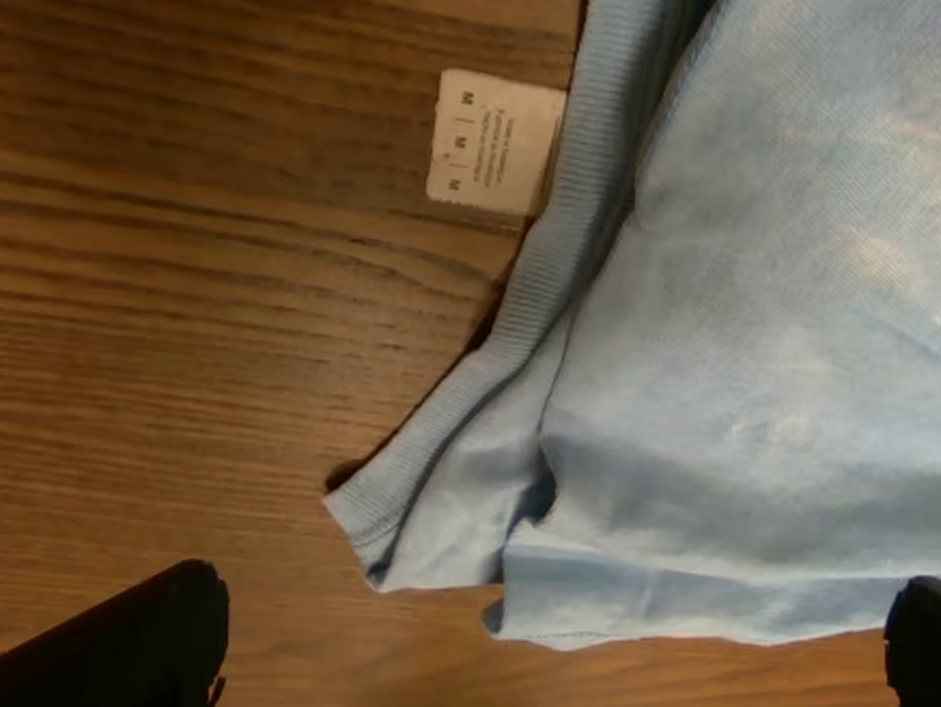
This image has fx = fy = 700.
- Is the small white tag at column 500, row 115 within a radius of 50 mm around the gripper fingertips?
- no
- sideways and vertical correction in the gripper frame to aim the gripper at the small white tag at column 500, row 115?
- left 11 mm, then up 54 mm
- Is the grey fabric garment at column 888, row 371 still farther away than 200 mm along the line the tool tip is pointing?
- no
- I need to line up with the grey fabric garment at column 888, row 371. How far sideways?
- right 86 mm
